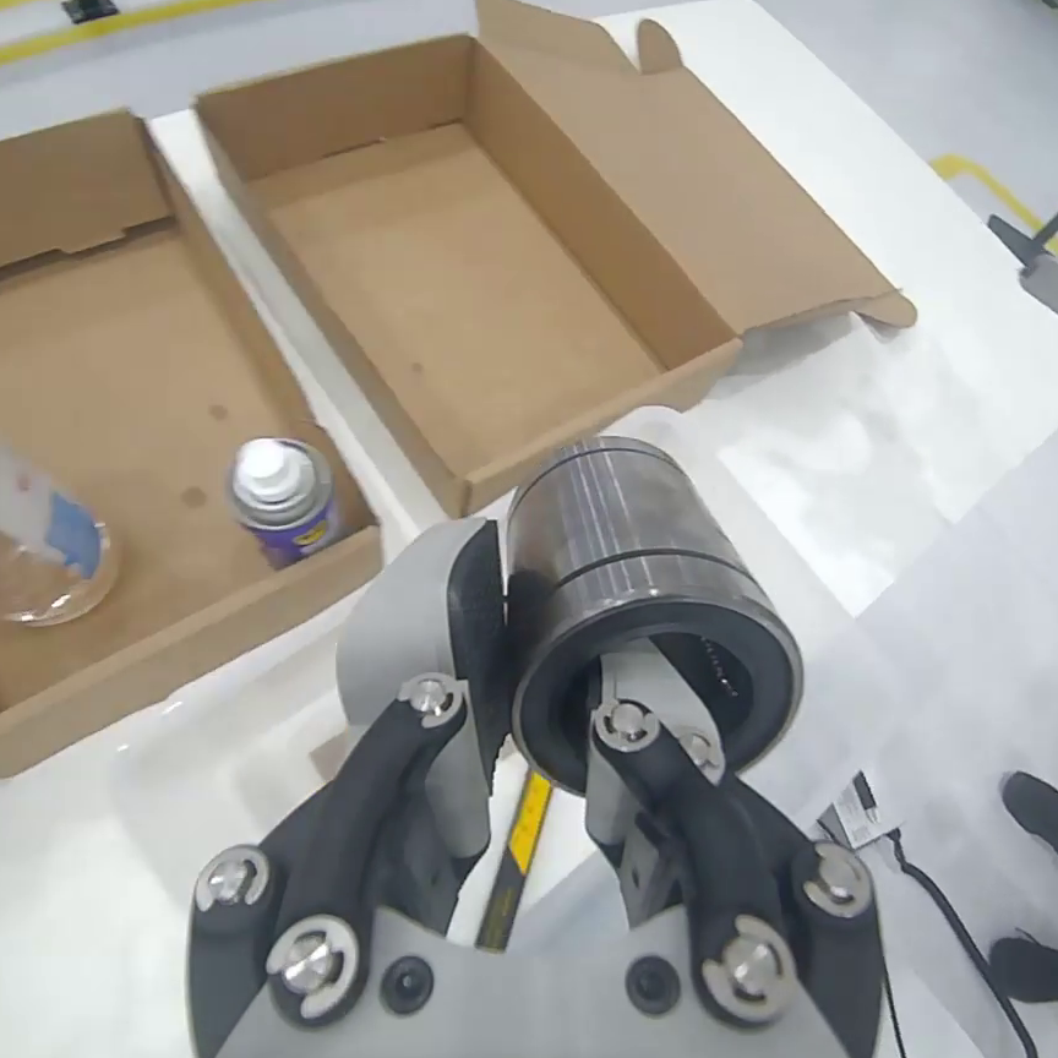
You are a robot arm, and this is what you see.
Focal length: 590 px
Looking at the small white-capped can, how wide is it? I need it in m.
roughly 0.041 m

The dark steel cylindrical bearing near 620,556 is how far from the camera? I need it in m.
roughly 0.112 m

